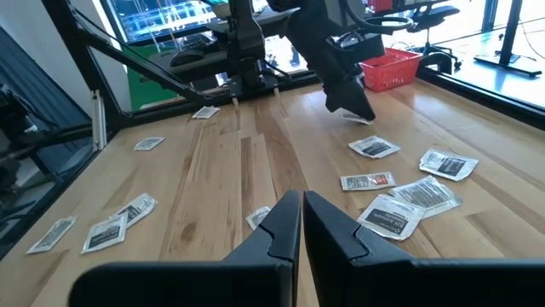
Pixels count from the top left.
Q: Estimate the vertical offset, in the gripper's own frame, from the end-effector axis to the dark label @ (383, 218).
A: down by 10.6 cm
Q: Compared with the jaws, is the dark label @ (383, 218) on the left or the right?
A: right
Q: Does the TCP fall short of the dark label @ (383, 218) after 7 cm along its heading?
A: yes
